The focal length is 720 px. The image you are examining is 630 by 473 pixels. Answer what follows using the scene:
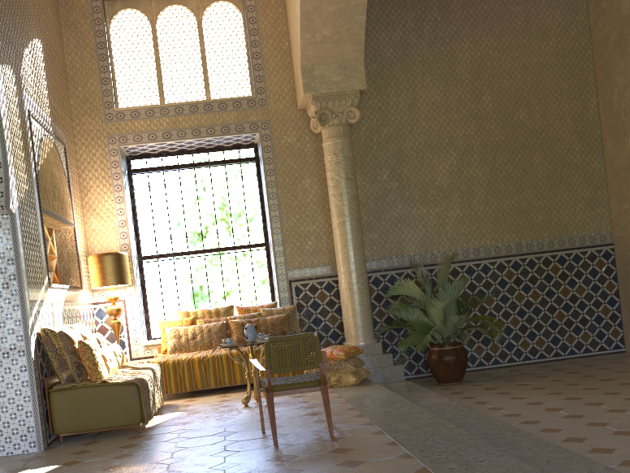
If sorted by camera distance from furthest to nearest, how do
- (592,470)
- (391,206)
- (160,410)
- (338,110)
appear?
(391,206) > (338,110) > (160,410) > (592,470)

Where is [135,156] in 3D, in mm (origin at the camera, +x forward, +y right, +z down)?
(15350, -3808, -1694)

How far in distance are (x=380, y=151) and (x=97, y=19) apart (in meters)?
6.24

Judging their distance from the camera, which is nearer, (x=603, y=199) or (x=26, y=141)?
(x=26, y=141)

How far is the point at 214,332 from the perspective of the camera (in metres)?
13.5

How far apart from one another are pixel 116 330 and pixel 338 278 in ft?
14.8

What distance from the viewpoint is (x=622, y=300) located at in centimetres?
1531

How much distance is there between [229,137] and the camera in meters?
14.8

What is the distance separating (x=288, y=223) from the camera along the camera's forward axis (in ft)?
48.1

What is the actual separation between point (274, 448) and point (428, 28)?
412 inches

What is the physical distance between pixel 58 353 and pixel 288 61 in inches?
313

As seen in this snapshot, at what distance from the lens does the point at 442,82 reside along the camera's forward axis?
50.3 feet

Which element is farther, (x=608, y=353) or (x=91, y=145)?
(x=608, y=353)

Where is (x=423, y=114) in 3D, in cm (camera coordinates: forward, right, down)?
(1522, 222, -249)

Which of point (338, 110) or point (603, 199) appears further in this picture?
point (603, 199)

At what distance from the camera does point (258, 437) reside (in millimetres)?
8389

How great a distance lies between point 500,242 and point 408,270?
2.03m

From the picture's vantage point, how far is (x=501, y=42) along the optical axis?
15.6 meters

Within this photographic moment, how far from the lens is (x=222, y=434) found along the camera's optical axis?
29.1 ft

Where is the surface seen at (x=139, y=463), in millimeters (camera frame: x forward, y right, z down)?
(7649, -1933, 2491)

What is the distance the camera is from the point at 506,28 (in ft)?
51.2

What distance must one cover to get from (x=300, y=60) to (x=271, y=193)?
262 cm

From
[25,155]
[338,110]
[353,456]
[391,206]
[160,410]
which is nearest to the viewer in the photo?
[353,456]
